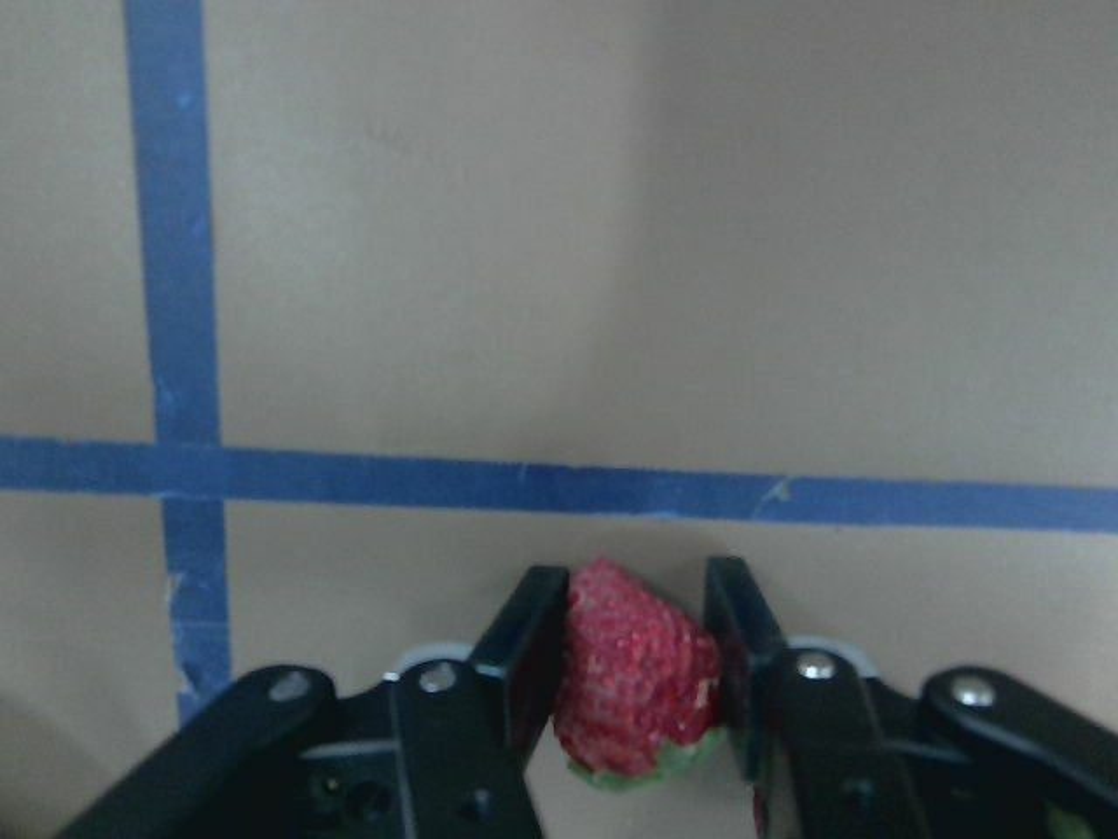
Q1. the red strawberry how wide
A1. 25 mm

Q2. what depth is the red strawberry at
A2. 127 mm

